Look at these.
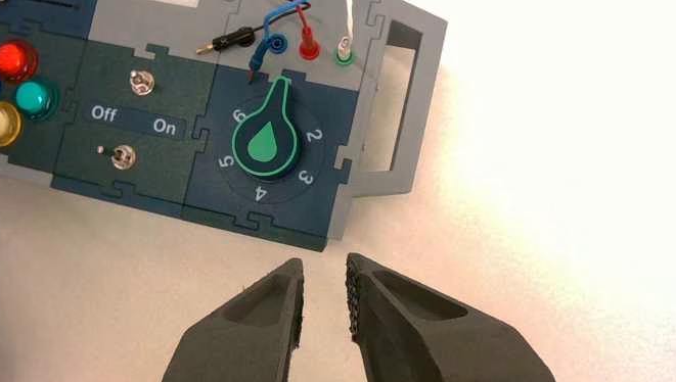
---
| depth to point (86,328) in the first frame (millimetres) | 376 |
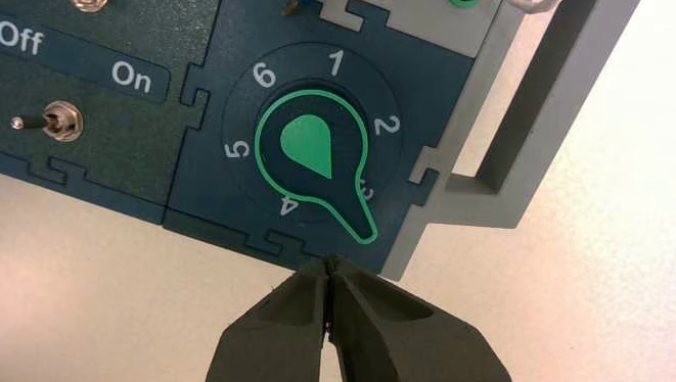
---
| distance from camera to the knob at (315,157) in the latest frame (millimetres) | 161 |
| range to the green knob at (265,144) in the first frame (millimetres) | 273 |
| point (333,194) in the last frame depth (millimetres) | 166 |
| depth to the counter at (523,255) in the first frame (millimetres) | 376 |
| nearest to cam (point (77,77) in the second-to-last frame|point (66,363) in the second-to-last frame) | point (77,77) in the second-to-last frame |
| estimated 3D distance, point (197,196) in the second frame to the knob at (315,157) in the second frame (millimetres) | 60 |
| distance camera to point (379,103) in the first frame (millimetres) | 383 |
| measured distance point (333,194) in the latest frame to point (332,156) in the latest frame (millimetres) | 15 |
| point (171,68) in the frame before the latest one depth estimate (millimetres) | 298 |
